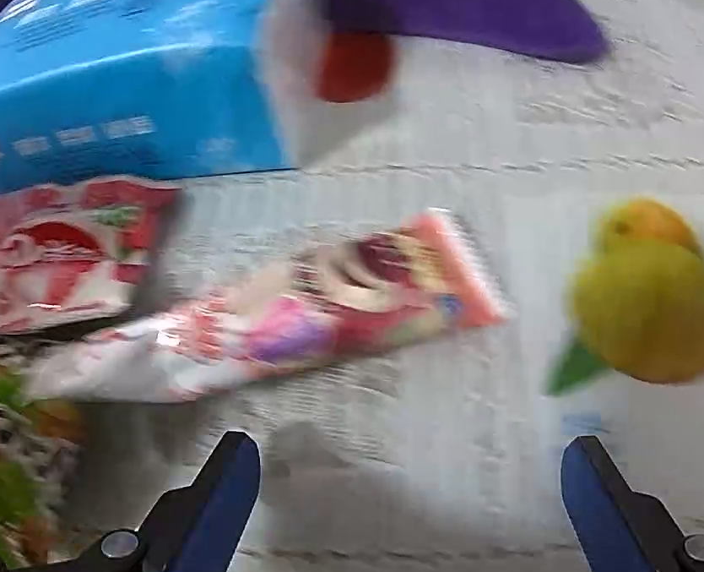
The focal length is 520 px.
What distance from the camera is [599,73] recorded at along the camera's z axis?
183 mm

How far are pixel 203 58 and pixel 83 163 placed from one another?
0.240 ft

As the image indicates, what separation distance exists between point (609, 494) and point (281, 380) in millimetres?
89

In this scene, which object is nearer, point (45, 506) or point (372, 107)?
point (45, 506)

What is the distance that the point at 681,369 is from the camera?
122mm

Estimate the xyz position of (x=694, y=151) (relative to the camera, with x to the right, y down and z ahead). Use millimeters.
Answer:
(126, -52, 158)

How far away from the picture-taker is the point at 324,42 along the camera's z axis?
205 mm

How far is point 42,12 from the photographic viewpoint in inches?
6.39

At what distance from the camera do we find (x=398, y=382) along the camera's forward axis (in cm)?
13.3

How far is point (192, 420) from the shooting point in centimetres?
13.6

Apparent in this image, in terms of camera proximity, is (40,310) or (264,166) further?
(264,166)

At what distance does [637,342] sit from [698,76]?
0.140 meters

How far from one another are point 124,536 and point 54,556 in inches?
3.16

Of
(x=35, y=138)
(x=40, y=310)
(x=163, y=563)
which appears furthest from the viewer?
(x=35, y=138)

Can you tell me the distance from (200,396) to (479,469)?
2.97 inches

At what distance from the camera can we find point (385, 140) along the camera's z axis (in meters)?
0.178

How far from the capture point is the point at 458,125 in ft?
0.580

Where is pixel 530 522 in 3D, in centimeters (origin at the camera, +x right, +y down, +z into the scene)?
(4.2, 5.7, 11.1)

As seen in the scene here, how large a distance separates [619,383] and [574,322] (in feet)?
0.070

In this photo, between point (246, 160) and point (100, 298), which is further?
point (246, 160)

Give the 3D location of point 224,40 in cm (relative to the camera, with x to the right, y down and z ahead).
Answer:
(-3.7, -6.9, 13.3)

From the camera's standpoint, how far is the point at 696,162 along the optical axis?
156 millimetres

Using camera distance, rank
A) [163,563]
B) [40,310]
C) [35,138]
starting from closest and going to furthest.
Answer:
1. [163,563]
2. [40,310]
3. [35,138]
